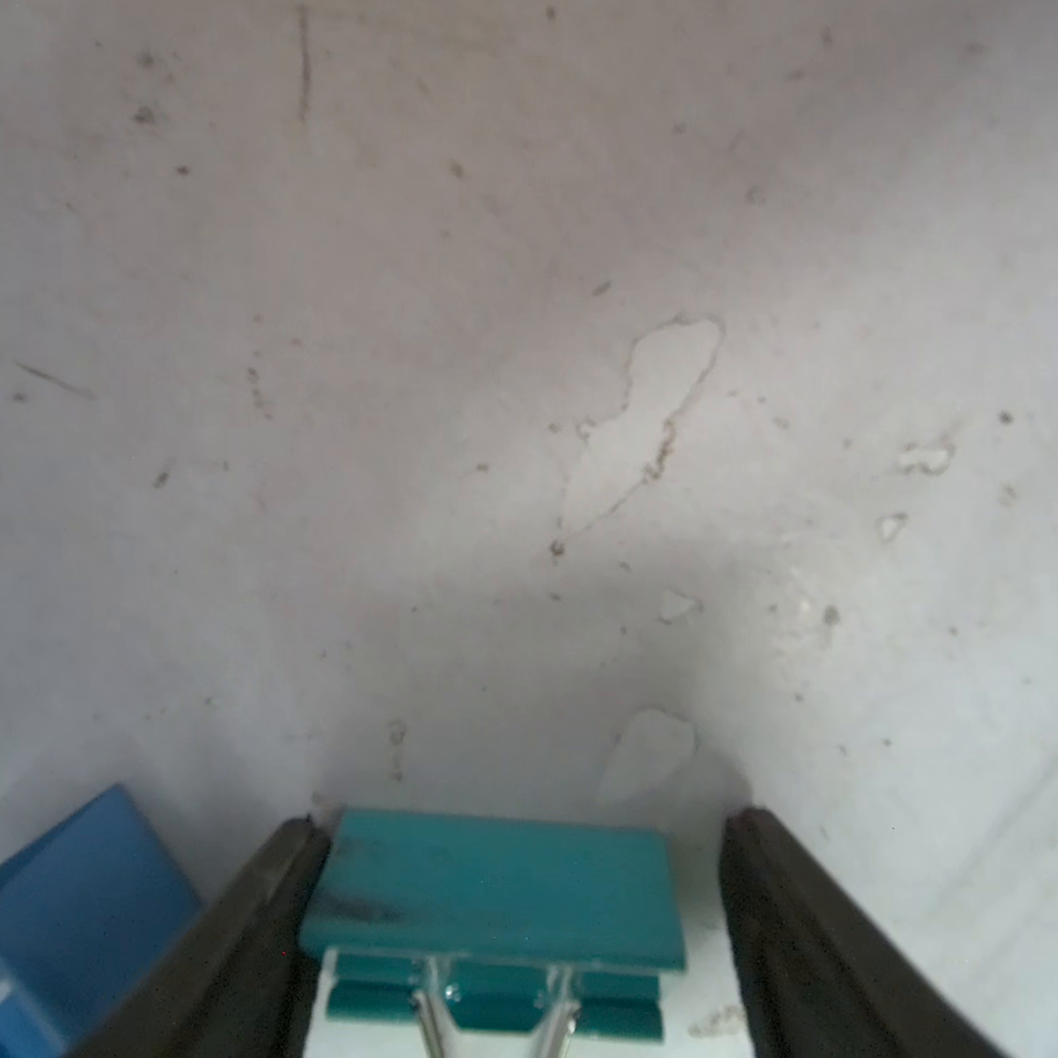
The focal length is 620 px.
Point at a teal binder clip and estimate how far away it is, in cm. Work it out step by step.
Location: (491, 926)
Endpoints: (301, 927), (684, 953)
Apparent span = sqrt((684 - 301)^2 + (953 - 927)^2) = 384 px
Physical span ≈ 5.0 cm
Distance = focal length * physical span / apparent span = 620 * 5.0 / 384 = 8.1 cm
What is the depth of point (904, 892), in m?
0.097
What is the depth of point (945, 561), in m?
0.088
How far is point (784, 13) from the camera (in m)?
0.079
